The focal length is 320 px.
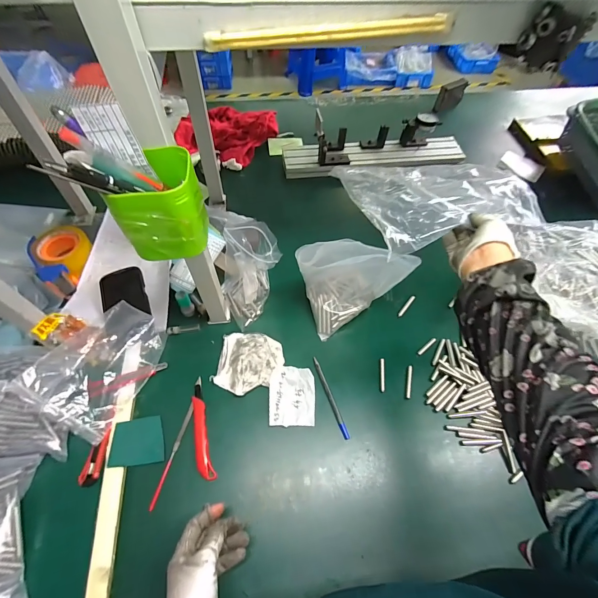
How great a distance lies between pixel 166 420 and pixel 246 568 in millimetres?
234

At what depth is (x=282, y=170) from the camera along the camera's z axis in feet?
2.780

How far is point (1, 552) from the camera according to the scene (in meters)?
0.409

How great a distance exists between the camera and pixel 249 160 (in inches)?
34.85

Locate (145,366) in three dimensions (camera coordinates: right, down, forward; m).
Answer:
(-0.261, 0.116, 0.549)

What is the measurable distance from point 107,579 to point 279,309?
45.2 cm

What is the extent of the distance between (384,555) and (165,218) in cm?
49.7

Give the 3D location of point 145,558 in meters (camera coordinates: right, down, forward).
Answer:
(-0.204, 0.346, 0.431)

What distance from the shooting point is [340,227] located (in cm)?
66.5

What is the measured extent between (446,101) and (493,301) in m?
1.007

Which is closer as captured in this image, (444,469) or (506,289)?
(506,289)

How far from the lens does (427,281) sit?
66.0cm

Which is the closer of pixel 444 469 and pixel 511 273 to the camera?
pixel 511 273

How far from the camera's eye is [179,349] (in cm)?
57.7

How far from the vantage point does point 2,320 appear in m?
0.519

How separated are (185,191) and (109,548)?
0.482 meters

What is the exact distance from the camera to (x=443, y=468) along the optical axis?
19.46 inches

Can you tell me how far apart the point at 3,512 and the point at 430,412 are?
626mm

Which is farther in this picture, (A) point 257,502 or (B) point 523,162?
(B) point 523,162

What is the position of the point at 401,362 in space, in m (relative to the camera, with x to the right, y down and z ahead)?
(0.182, 0.113, 0.575)

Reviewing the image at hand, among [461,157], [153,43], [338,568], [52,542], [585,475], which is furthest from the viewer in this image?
[461,157]

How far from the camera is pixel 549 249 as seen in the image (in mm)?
663

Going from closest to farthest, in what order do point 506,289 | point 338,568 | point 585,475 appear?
1. point 585,475
2. point 506,289
3. point 338,568
